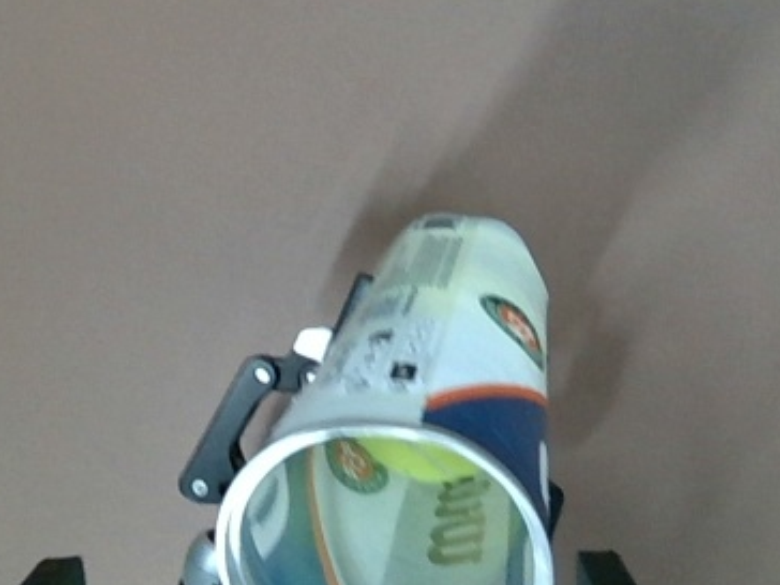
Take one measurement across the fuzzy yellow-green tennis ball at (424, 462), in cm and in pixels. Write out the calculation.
True size ≈ 3.2 cm
Edges: (367, 451), (476, 473)
Apparent size = √((476 − 367)² + (473 − 451)²) = 111 px
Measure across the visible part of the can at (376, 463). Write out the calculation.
True size ≈ 7.2 cm
Edges: (247, 463), (547, 463)
Apparent size = 547 − 247 = 300 px
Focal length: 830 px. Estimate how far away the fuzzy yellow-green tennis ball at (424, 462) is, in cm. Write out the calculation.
Distance from the camera = focal length × true size / apparent size = 830 × 3.2 / 111 = 23.9 cm
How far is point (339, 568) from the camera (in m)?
0.218
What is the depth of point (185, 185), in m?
0.395
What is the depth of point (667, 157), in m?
0.350
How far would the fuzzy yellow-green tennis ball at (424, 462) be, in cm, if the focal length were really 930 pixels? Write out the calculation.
Distance from the camera = focal length × true size / apparent size = 930 × 3.2 / 111 = 26.8 cm
